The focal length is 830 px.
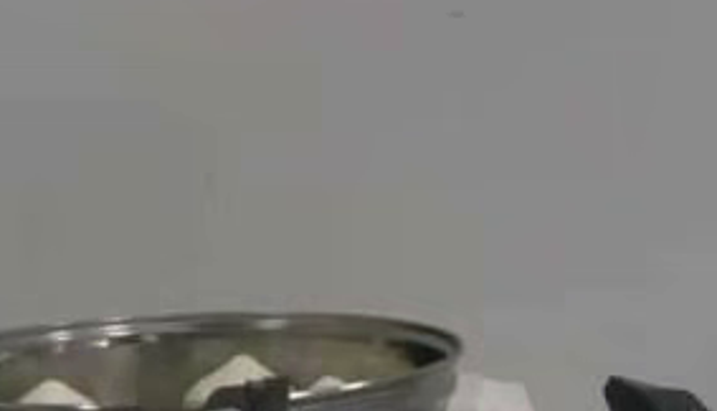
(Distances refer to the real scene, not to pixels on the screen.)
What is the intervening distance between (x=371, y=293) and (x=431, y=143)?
14.4cm

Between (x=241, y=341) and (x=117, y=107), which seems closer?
(x=241, y=341)

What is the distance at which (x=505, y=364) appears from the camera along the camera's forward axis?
73.7 cm

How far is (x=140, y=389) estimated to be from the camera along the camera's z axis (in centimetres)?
56.8

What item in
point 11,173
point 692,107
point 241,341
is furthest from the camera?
point 11,173

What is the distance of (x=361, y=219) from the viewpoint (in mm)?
746

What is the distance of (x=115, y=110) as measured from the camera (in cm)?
77.4

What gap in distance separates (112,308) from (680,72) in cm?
55.3

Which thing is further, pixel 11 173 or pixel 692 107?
pixel 11 173

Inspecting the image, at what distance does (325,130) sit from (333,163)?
1.20 inches

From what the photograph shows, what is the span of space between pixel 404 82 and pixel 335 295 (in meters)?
0.200

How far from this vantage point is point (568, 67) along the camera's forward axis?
2.370 ft

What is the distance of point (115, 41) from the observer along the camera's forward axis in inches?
30.47

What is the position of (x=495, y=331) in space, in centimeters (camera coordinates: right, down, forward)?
(12.3, 11.2, 73.5)

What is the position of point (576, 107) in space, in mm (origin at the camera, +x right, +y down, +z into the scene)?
(193, -86, 721)

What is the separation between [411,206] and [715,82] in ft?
0.957

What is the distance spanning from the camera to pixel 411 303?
29.15 inches

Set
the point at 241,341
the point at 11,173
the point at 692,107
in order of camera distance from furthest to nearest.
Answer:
the point at 11,173, the point at 692,107, the point at 241,341

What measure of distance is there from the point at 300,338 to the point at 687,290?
36.1 cm

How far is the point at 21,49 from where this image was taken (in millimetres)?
785

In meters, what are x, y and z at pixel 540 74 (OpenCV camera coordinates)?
(0.163, -0.115, 0.725)

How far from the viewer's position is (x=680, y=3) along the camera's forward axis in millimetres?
713
